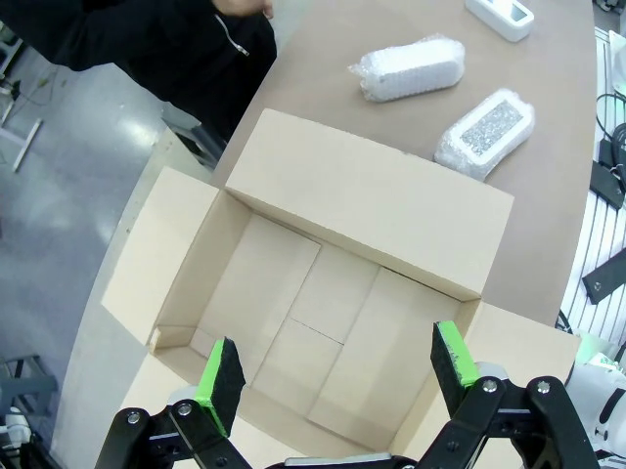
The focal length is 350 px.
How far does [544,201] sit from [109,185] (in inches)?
81.32

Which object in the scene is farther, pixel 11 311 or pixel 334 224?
pixel 11 311

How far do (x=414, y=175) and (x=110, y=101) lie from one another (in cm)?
233.3

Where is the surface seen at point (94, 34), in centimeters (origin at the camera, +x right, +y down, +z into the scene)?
(-33.1, -31.0, 40.0)

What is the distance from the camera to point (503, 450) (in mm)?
285

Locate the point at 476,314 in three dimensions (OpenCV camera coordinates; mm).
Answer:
(182, 83, 359)

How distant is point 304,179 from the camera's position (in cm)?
42.5

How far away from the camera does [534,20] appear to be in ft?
1.676

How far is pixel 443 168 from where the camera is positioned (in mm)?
386

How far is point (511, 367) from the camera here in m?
0.316

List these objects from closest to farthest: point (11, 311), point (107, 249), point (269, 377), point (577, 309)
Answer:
point (269, 377), point (577, 309), point (107, 249), point (11, 311)

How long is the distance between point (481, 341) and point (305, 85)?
48.8cm

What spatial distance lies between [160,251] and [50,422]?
217.2 cm

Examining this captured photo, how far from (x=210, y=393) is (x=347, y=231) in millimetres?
314

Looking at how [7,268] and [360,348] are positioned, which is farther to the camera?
[7,268]

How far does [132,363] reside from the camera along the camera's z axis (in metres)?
1.511

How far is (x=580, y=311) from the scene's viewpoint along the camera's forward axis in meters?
0.526

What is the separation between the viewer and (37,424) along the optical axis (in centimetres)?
161.0

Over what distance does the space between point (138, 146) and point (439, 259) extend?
191.9cm

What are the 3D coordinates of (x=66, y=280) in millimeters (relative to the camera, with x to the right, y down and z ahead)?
(-1488, 253, 1768)

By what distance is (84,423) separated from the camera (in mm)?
1518

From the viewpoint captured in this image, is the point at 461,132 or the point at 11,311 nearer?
the point at 461,132

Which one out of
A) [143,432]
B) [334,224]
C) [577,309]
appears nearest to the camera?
[143,432]
